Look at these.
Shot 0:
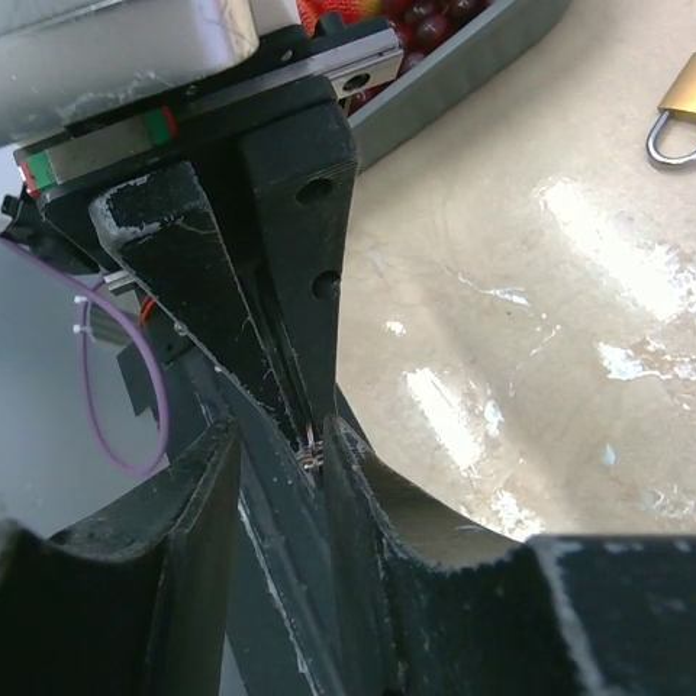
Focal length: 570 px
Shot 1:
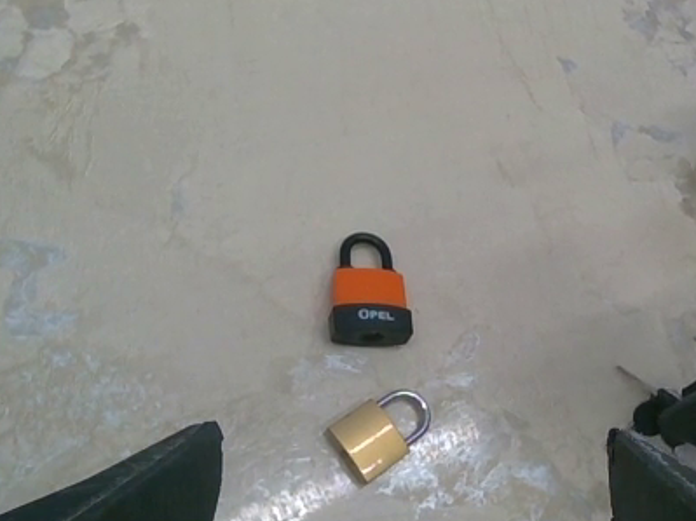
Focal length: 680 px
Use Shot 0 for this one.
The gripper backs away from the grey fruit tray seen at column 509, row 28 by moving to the left.
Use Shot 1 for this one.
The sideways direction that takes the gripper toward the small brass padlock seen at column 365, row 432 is left.
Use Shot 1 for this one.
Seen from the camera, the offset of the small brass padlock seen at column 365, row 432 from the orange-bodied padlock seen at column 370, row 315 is 1 mm to the left, 63 mm down and 16 mm back.
